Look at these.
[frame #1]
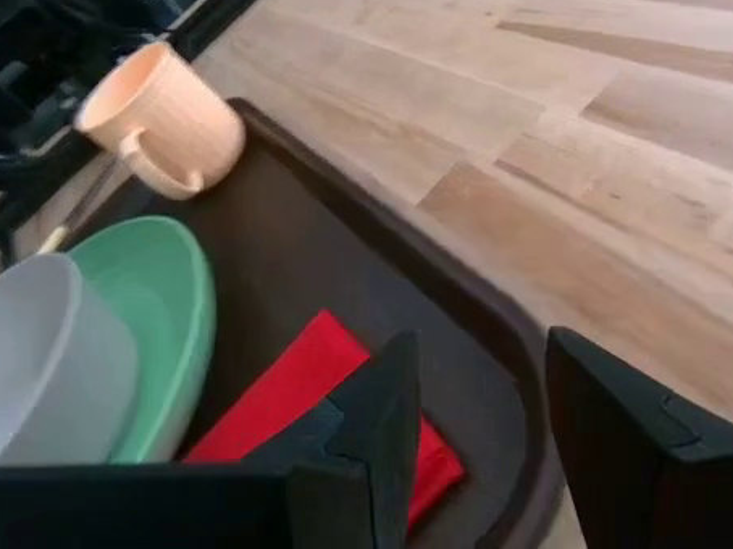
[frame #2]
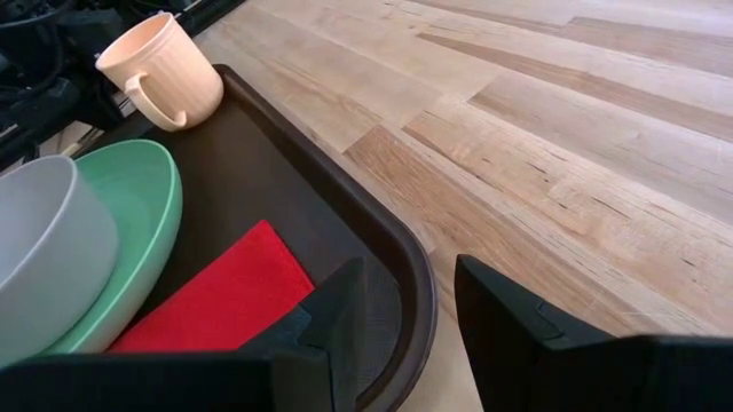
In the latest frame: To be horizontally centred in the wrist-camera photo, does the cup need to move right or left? right
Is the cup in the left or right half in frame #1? left
